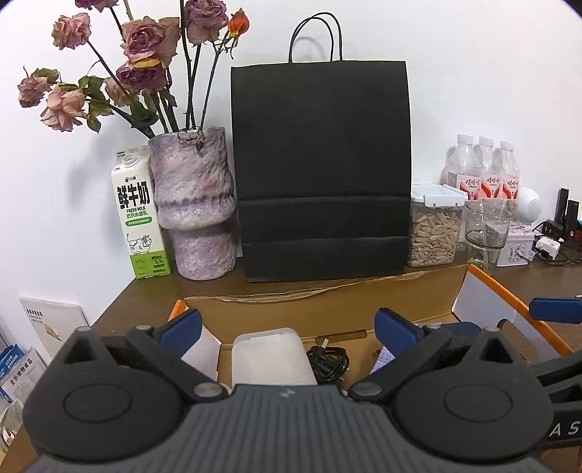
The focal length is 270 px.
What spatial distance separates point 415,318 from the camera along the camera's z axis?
0.296 meters

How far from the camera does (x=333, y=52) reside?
37.4 cm

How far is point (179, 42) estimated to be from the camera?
10.83 inches

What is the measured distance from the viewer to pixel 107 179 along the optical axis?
49.2 cm

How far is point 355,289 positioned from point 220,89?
405 millimetres

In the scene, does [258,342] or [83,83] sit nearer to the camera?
[258,342]

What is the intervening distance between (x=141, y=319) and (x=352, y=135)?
15.66 inches

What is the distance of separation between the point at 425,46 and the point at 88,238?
2.841ft

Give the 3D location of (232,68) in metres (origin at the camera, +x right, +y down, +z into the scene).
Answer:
(-0.080, -0.250, 0.325)

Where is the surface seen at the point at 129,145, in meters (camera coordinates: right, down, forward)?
(-0.330, -0.203, 0.465)

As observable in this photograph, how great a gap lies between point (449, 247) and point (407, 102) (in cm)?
25.1

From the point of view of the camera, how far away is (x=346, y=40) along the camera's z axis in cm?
38.2

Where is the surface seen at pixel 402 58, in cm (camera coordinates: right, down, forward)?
(21.1, -34.4, 38.8)

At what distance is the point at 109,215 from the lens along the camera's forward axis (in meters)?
0.524

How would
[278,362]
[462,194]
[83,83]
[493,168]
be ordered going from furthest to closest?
[493,168]
[462,194]
[83,83]
[278,362]

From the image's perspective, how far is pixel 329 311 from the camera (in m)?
0.277

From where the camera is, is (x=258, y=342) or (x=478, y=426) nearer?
(x=478, y=426)

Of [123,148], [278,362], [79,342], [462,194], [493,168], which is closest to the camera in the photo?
[79,342]

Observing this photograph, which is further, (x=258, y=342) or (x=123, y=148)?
(x=123, y=148)

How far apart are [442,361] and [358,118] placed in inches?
13.39

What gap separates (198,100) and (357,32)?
318 millimetres

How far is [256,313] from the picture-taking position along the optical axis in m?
0.270

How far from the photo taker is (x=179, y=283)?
43.4 centimetres
